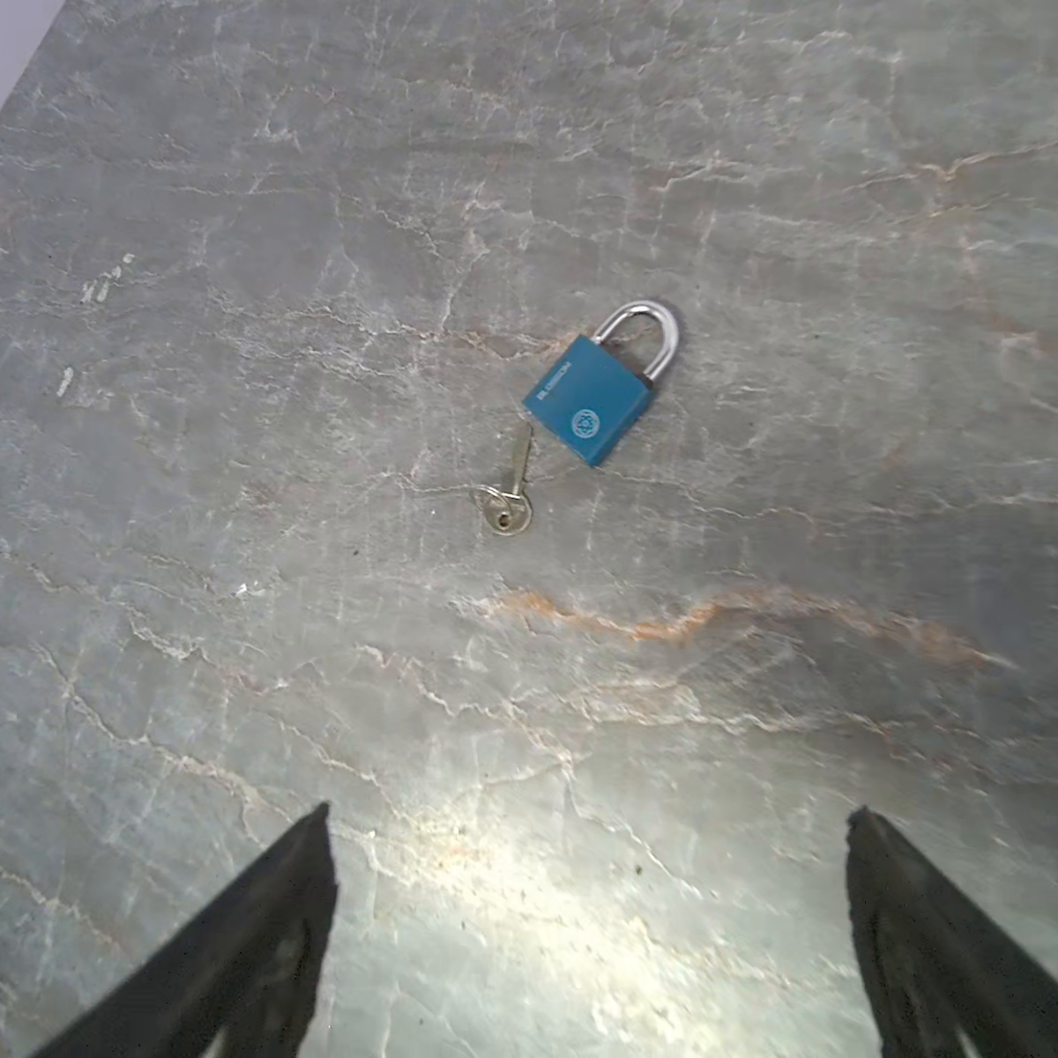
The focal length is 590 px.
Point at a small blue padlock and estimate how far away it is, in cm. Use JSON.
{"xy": [588, 398], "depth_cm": 22.2}
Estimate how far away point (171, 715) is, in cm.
25.3
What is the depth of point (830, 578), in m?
0.204
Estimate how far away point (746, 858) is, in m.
0.193
